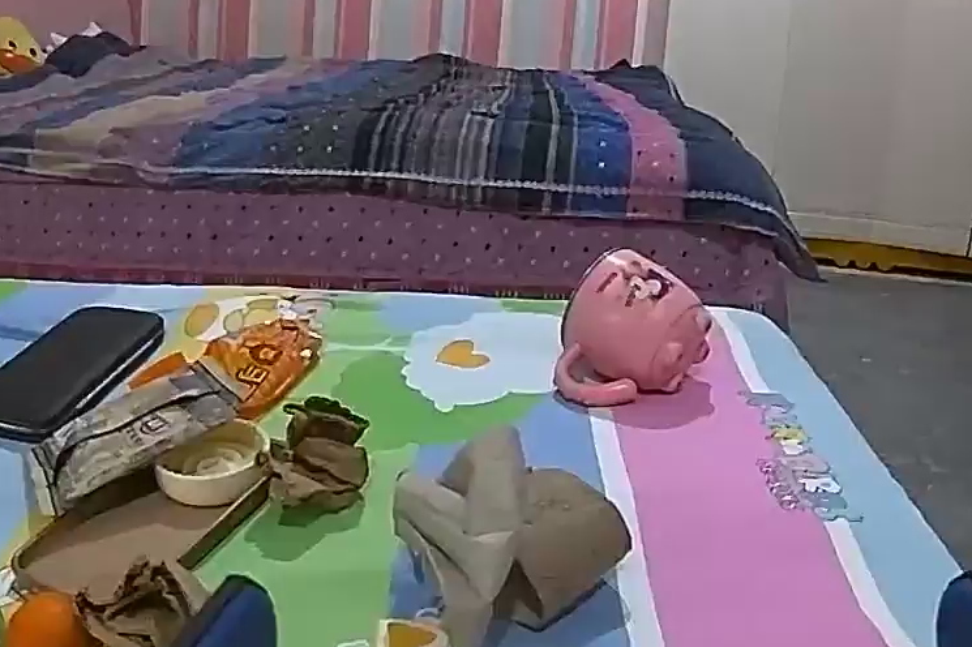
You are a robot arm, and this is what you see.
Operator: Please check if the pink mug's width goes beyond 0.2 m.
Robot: No.
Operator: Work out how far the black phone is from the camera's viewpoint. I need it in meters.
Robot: Approx. 0.446 m.
